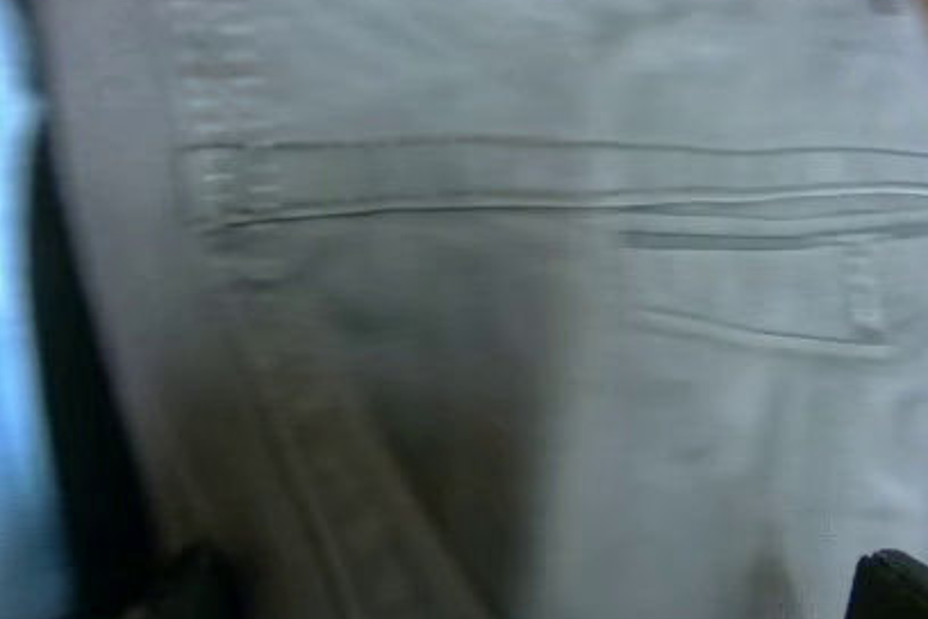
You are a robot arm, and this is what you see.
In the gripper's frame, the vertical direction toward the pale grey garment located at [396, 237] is up.
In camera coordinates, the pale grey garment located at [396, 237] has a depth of 4.4 in.
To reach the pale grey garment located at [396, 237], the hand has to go left.
